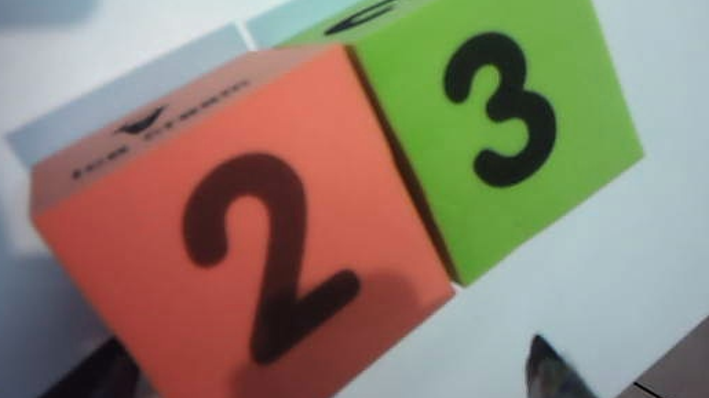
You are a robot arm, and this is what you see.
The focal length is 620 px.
Prompt: In the wrist cam view, is the green block at pixel x=481, y=51 up or down from where the gripper points, and by how much? (in centimetres) Reply in plain English.
Response: 3.4 cm up in the wrist view.

Prompt: Advance the TCP 2 cm along its approach direction: would it remain short of the green block at pixel x=481, y=51?
Response: yes

Prompt: Could you tell me the side and height adjustment to line the gripper up with the orange block at pixel x=236, y=223? (in centimetres) Reply in plain English.
Response: The move is 1.4 cm left and 1.9 cm up.

Prompt: How far forward, along the gripper's axis, is the orange block at pixel x=236, y=223 from the tips of the jaws? (in centimetres) Reply in plain English.
Response: Approx. 0.8 cm.

Prompt: From the jaws, how far left or right is the green block at pixel x=481, y=51? (in centimetres) Reply in plain English.
Response: Probably 2.5 cm right.

